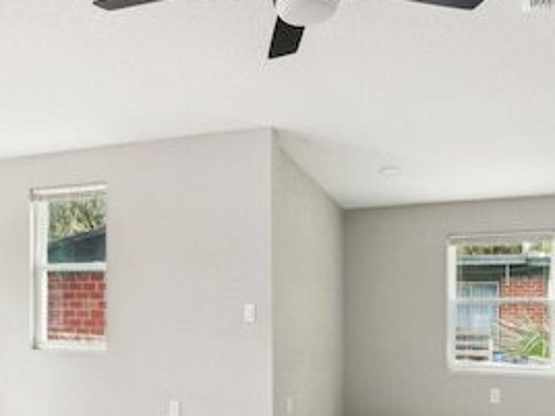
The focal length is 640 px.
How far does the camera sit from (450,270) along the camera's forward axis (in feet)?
20.8

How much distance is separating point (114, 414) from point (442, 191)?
3547mm

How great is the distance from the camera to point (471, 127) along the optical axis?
182 inches

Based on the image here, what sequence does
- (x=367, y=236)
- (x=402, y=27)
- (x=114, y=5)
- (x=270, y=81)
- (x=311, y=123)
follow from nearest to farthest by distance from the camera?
(x=114, y=5), (x=402, y=27), (x=270, y=81), (x=311, y=123), (x=367, y=236)

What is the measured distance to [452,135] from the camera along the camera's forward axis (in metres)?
4.77

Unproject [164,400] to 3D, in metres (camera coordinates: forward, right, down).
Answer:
(4.85, -0.90, 1.53)

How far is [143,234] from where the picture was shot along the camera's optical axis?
5.13 metres

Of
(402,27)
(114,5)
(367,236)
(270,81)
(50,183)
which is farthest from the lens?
(367,236)

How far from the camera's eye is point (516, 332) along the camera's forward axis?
20.0ft

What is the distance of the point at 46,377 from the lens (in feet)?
17.4

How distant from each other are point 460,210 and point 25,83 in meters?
4.19

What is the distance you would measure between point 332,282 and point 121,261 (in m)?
2.14

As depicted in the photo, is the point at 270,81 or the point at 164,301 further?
the point at 164,301

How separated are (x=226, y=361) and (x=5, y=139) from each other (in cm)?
254

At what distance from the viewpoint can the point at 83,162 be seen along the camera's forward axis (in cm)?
547

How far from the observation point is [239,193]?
485 cm

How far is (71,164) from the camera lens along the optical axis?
552 centimetres

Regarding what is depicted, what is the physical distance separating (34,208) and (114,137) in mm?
1190

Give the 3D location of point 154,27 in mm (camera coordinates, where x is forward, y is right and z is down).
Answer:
(3180, -600, -846)

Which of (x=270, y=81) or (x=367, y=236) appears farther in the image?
(x=367, y=236)

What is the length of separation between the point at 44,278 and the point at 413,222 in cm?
359

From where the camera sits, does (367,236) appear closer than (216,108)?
No

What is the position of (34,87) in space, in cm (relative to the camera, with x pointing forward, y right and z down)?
(398, -150, -72)
